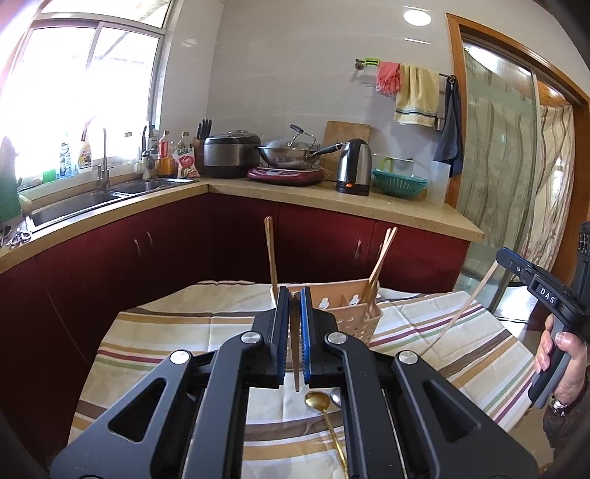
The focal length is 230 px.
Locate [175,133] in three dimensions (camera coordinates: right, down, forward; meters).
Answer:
(-0.713, -0.623, 1.116)

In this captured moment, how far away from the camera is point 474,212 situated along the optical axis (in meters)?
1.245

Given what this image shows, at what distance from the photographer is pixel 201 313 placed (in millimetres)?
472

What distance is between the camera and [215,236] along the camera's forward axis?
3.409 feet

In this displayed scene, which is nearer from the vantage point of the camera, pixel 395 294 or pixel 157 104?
pixel 395 294

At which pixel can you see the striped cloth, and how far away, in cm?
(177,331), 39.2 cm

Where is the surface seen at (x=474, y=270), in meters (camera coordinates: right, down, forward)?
(1.407, 0.256, 1.359)

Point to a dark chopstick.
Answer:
(295, 362)

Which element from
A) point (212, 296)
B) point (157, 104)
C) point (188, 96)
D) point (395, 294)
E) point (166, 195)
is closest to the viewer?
point (212, 296)

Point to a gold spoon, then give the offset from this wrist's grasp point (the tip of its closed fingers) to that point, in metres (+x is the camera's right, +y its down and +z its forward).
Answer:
(318, 401), offset (0.036, 0.221, 0.156)

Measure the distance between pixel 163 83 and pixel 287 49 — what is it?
840mm

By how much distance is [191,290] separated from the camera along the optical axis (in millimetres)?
554

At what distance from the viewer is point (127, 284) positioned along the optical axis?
2.024 ft

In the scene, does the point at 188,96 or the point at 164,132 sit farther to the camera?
the point at 188,96

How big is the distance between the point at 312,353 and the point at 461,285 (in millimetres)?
1960

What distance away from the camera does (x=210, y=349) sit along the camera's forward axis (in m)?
0.367

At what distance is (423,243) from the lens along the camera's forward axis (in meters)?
0.704

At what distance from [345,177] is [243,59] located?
124.5 cm

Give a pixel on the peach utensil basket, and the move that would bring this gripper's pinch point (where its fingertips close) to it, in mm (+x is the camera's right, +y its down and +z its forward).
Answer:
[350,309], offset (81, 69, 180)

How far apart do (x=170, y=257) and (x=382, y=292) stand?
2.568ft

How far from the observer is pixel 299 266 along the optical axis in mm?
907
